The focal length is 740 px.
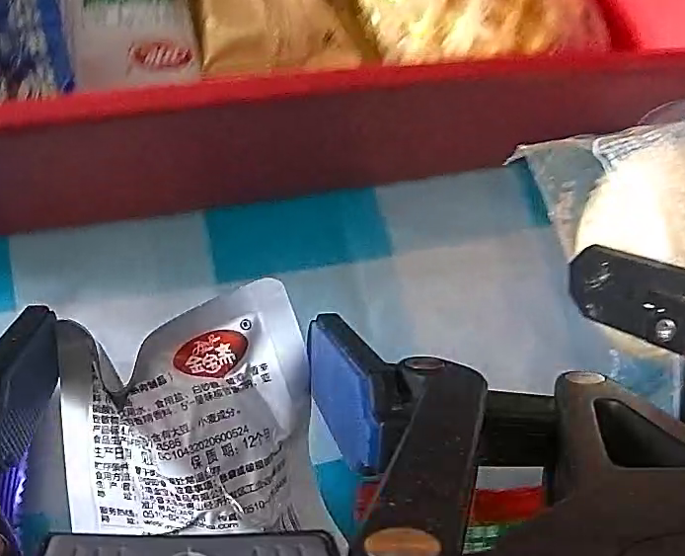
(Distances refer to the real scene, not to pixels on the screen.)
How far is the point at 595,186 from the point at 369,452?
0.11 m

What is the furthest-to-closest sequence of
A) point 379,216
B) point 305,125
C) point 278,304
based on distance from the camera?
point 379,216 > point 305,125 > point 278,304

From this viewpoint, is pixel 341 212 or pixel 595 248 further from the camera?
pixel 341 212

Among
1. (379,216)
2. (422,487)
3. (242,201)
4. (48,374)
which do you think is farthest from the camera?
(379,216)

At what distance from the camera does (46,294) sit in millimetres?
191

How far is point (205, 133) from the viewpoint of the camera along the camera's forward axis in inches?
6.27

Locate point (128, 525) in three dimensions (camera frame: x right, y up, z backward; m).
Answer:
(-0.039, -0.049, -0.134)

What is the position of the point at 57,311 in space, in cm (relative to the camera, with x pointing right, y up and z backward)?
(-7.7, -1.1, -19.2)

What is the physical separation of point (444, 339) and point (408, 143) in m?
0.06

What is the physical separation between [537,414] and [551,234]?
0.16m

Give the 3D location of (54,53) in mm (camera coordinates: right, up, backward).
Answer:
(-75, 59, -178)

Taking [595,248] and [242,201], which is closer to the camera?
[595,248]

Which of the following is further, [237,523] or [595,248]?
[595,248]

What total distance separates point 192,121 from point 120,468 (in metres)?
0.07

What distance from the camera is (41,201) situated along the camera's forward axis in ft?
0.56

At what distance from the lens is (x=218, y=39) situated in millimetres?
217

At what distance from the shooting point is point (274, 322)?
0.492 feet

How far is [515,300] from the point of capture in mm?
241

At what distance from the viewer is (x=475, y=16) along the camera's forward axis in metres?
0.23

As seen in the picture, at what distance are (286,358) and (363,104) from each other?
6.2 cm

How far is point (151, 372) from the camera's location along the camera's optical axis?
0.466 feet

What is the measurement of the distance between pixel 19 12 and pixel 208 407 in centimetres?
12.1

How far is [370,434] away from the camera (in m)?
0.11
